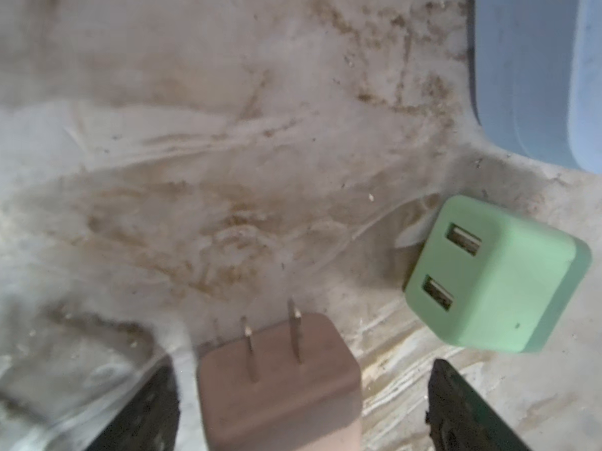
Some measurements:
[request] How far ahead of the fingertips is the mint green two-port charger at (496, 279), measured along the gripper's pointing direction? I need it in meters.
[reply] 0.012 m more.
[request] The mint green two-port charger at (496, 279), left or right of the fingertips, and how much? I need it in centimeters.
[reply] Roughly 5.5 cm to the right.
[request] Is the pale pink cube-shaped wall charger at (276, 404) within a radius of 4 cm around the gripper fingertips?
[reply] yep
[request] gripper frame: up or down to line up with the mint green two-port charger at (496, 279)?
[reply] It's up in the gripper's frame.
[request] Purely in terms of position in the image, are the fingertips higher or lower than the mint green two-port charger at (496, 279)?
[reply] The fingertips are lower in the image.
